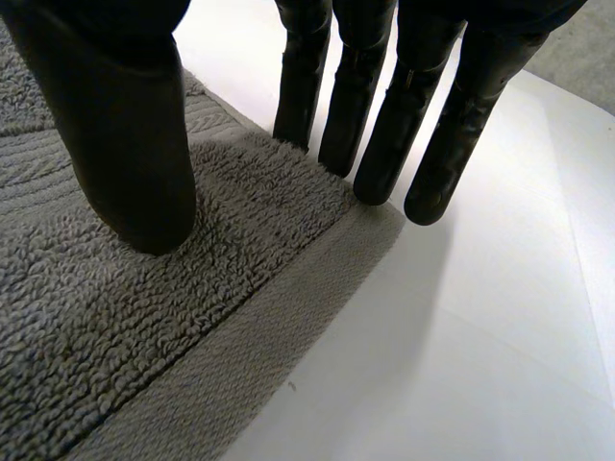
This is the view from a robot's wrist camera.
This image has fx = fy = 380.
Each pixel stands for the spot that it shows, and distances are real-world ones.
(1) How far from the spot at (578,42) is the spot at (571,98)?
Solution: About 0.07 m.
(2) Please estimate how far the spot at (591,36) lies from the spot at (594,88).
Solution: About 0.07 m.
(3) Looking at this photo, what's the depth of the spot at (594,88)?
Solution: About 0.51 m.
